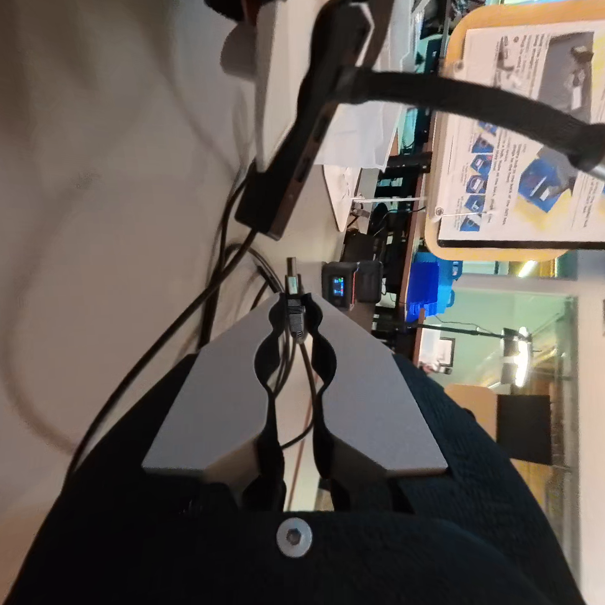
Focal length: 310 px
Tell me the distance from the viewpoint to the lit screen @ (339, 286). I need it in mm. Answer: Around 506 millimeters.
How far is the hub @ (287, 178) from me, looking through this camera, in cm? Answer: Estimated at 16.0 centimeters.
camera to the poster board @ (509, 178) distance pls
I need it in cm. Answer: About 49.5 centimeters from the camera.
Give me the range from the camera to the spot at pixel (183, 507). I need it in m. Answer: It's roughly 0.055 meters from the lens.
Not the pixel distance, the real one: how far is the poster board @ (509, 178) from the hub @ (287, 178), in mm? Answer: I'd say 484 millimeters.
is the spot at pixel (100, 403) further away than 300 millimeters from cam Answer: no
